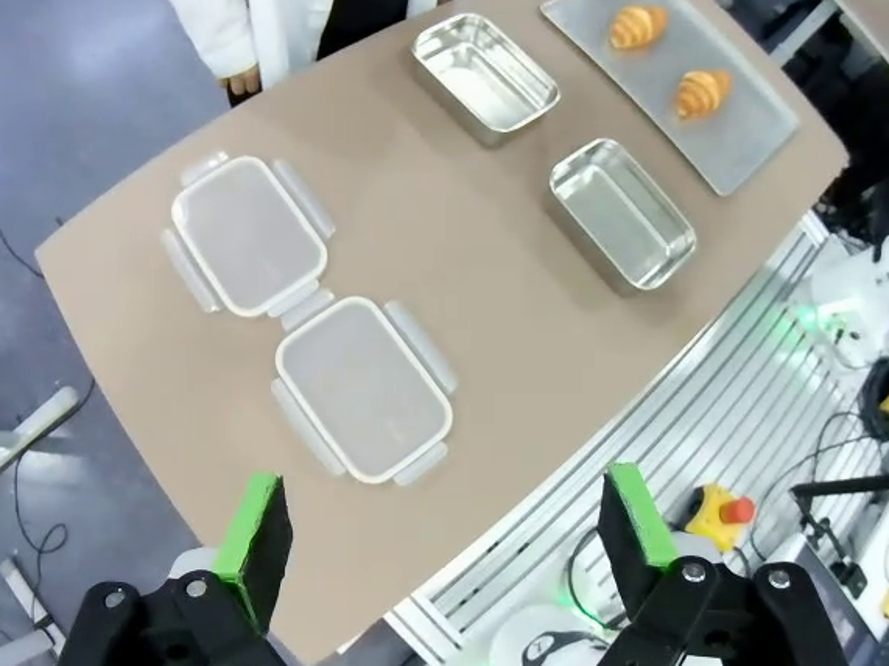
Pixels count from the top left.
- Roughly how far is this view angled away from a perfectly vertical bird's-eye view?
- 16°
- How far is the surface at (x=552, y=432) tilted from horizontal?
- 0°
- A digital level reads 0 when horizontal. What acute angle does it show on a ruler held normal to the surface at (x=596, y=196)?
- 88°
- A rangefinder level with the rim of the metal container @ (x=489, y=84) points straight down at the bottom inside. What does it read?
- 5.1 centimetres
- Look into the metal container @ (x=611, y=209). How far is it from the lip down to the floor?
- 5.1 centimetres
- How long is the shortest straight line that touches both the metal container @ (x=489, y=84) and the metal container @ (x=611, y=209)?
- 6.6 centimetres
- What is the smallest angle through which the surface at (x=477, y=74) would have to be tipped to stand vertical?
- 87°
